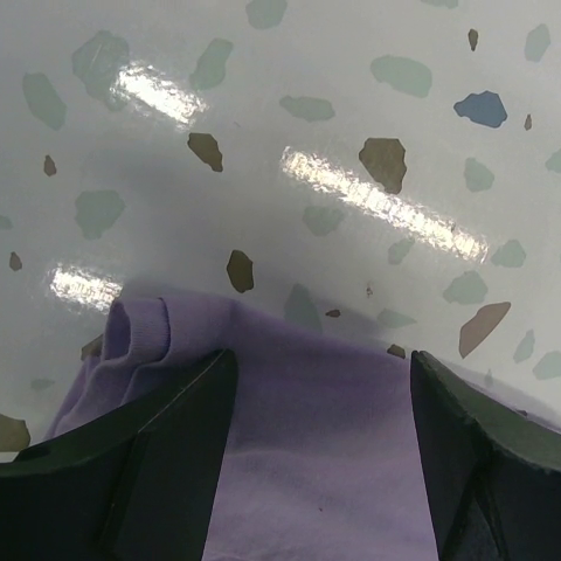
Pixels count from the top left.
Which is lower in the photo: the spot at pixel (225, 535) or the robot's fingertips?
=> the spot at pixel (225, 535)
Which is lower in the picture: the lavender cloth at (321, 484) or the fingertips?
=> the lavender cloth at (321, 484)
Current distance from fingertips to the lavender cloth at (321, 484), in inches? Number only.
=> 2.3
